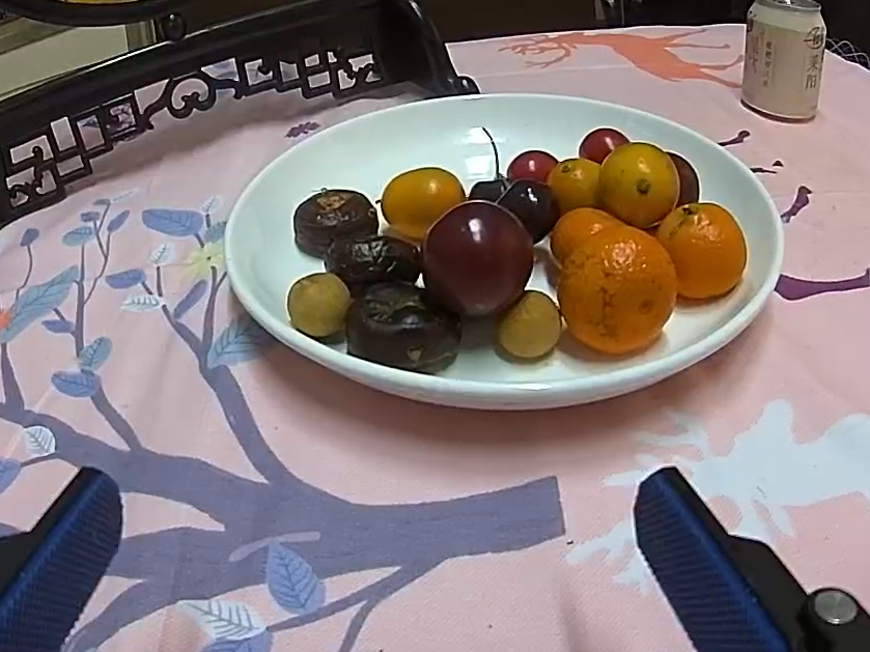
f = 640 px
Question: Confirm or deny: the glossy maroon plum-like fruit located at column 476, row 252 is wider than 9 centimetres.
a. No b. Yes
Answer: a. No

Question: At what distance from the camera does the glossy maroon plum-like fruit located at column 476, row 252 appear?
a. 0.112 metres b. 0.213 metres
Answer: b. 0.213 metres

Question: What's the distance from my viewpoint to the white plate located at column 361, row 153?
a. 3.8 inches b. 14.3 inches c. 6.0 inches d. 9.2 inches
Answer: b. 14.3 inches

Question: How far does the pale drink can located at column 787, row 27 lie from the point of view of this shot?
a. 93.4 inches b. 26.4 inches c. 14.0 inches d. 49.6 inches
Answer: c. 14.0 inches

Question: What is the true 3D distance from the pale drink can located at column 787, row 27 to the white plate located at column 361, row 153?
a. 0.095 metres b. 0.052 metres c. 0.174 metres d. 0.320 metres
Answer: d. 0.320 metres

